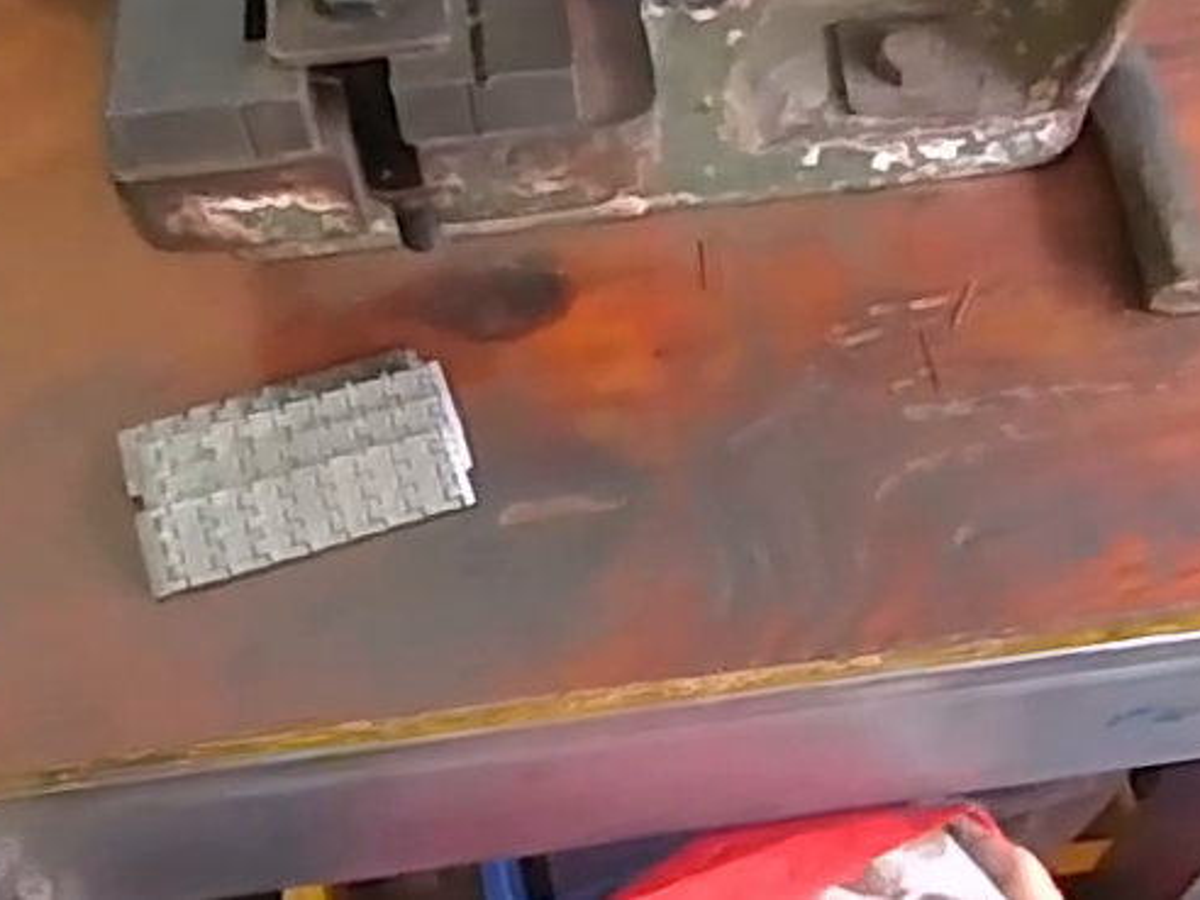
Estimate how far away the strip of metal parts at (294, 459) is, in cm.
36.3
